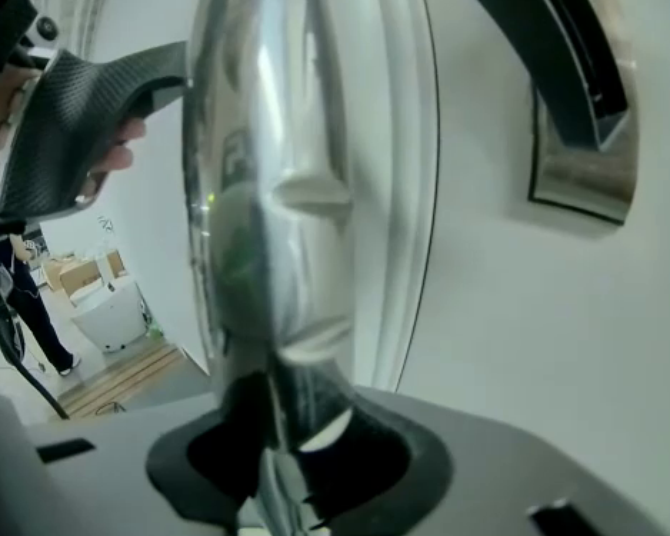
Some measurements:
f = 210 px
- For this image, determine the depth of the surface at (x=153, y=383).
- 88.8 cm
- I'd like to know the distance between the surface at (x=379, y=242) and the surface at (x=485, y=290).
- 9.0 cm
- Where along the depth axis is the surface at (x=159, y=132), counting from the camera?
- 29.8 cm
